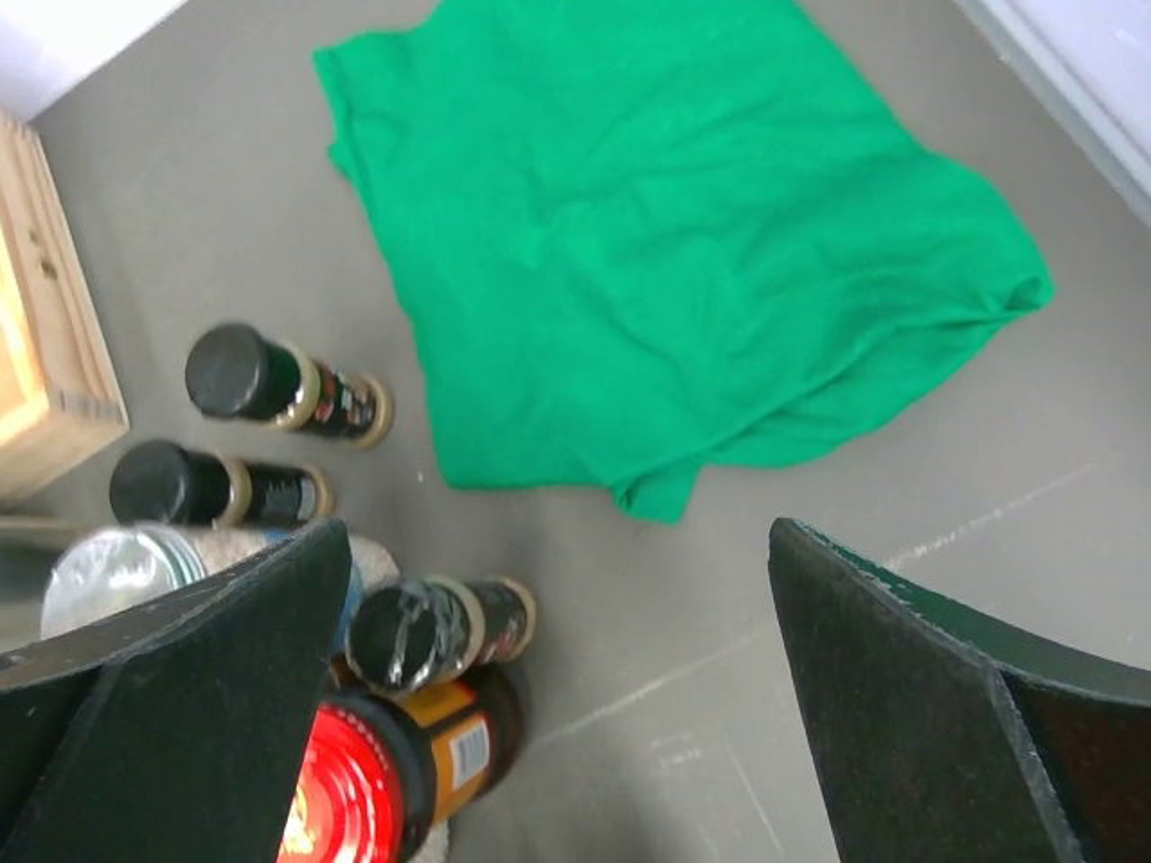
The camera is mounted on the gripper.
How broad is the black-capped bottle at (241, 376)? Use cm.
About 3.6 cm

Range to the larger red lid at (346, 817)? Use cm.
About 21.1 cm

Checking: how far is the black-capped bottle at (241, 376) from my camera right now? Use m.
About 0.282 m

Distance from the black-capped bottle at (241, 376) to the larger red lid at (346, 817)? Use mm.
About 169 mm

